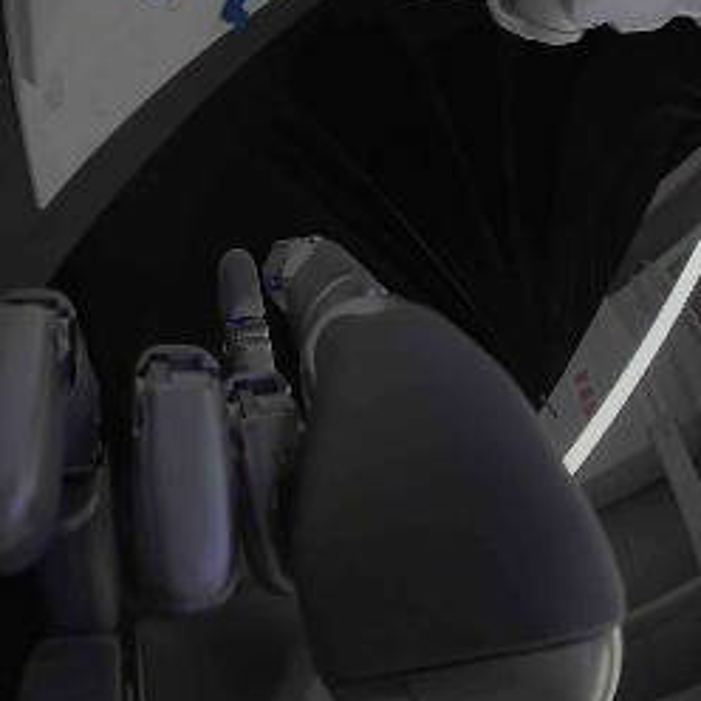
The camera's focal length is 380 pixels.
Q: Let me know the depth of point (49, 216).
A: 23.3 cm
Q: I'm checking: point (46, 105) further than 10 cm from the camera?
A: yes
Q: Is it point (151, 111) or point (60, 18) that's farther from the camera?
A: point (151, 111)
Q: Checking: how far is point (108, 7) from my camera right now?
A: 14.0 cm
